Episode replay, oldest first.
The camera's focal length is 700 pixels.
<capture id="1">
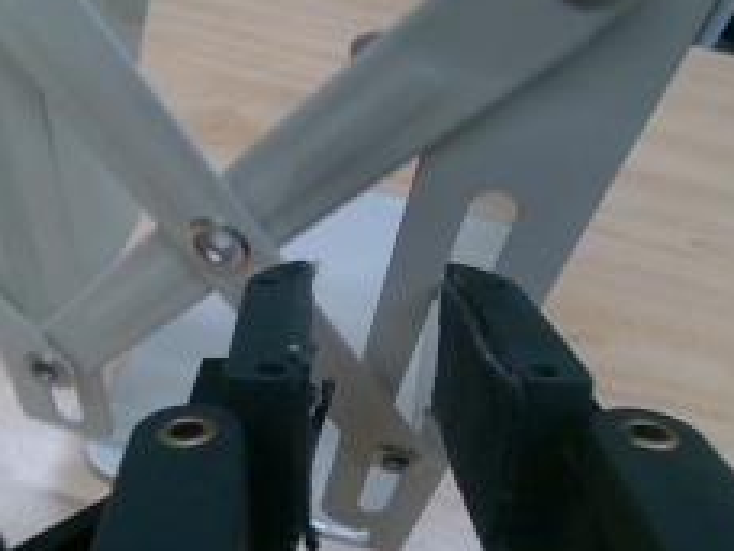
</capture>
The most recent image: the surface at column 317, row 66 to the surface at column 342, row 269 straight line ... 0.128 m.
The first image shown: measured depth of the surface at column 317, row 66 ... 0.327 m.
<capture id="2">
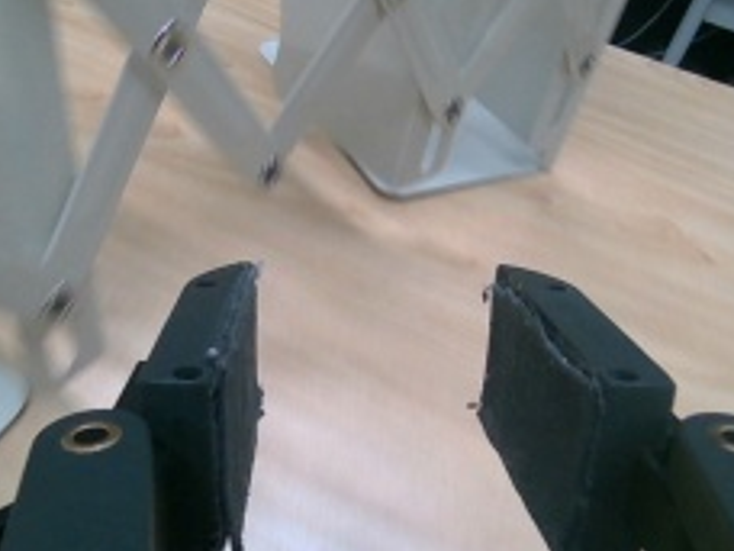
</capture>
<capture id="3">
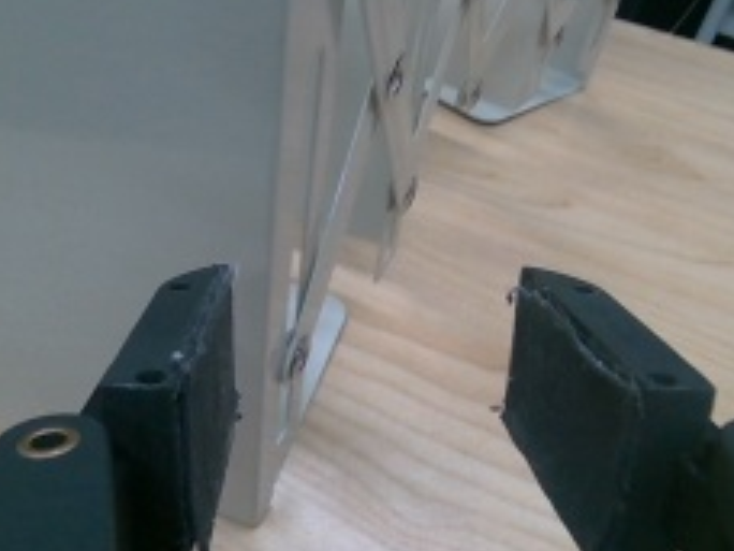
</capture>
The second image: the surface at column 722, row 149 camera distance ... 0.356 m.
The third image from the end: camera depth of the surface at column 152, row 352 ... 0.203 m.
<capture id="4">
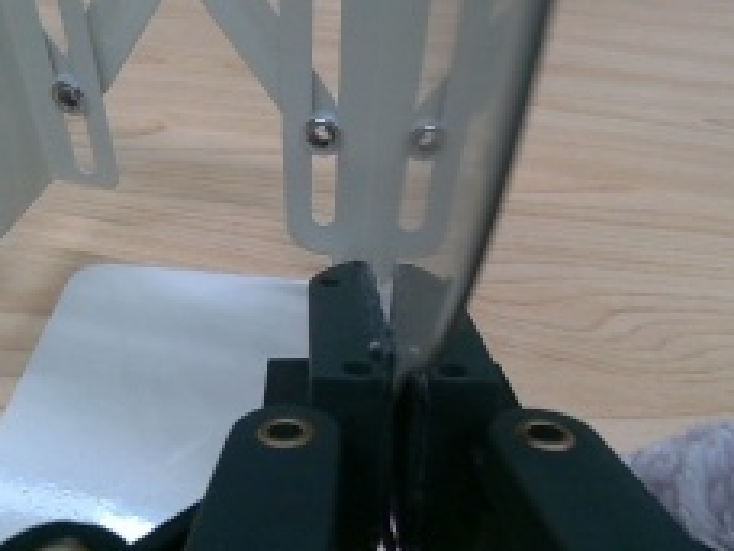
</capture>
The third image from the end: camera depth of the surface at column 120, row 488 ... 0.060 m.
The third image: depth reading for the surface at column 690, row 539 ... 0.073 m.
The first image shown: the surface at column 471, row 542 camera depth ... 0.183 m.
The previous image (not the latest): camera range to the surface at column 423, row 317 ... 0.235 m.
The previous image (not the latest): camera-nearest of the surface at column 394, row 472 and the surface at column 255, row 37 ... The surface at column 255, row 37.
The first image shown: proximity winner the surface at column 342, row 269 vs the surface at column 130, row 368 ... The surface at column 130, row 368.
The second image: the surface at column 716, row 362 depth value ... 0.245 m.
